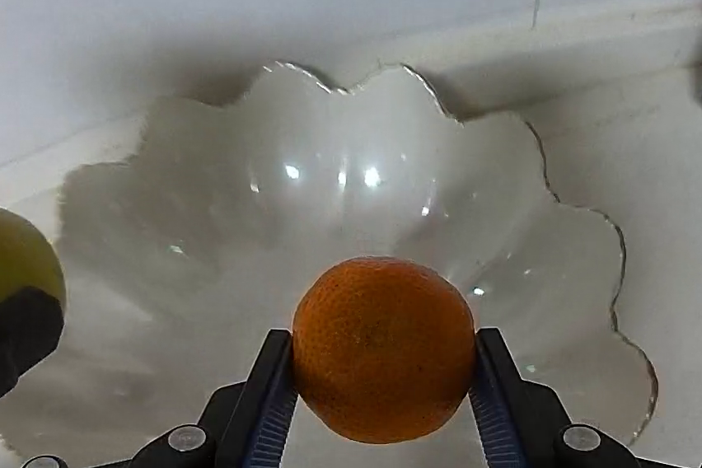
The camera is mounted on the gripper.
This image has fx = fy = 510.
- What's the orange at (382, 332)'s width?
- ~3.9 centimetres
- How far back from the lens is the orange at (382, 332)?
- ~10.2 centimetres
